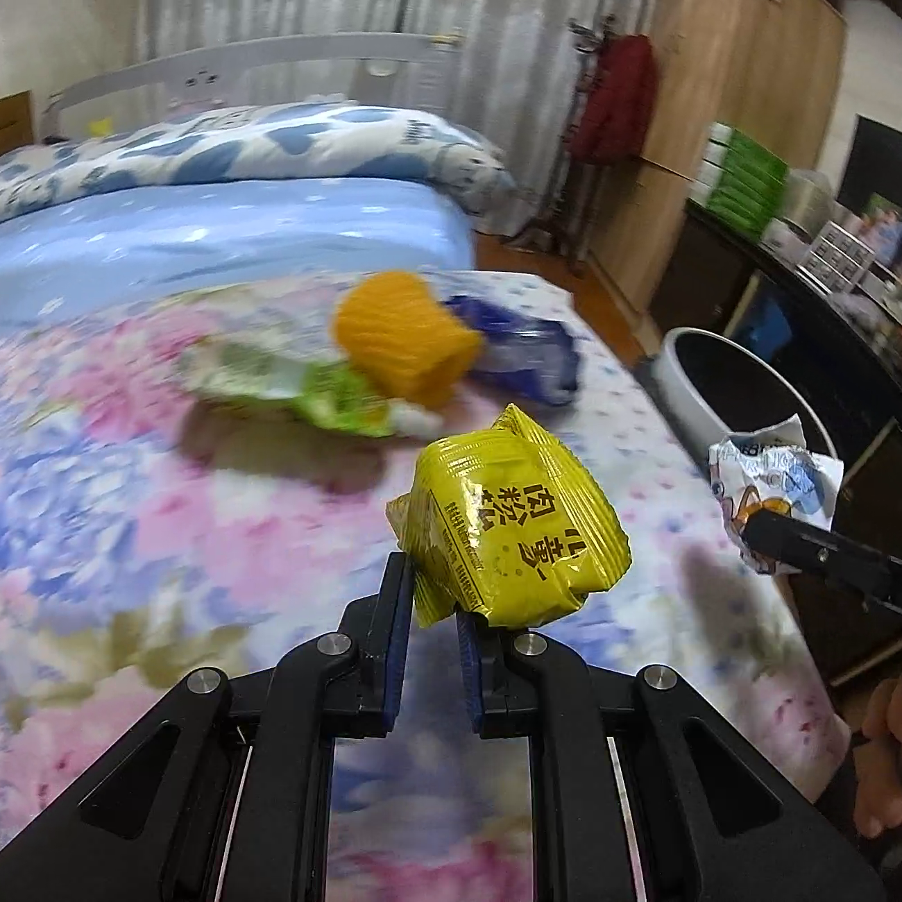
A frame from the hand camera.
If a robot cleared objects in order of distance from the camera, farthest first, would the yellow snack packet @ (x=508, y=531) be cleared before the blue wrapper?
No.

A shout from the camera bounces off each object. Which of the blue wrapper or the yellow snack packet @ (x=508, y=531) sends its echo back slower?
The blue wrapper.

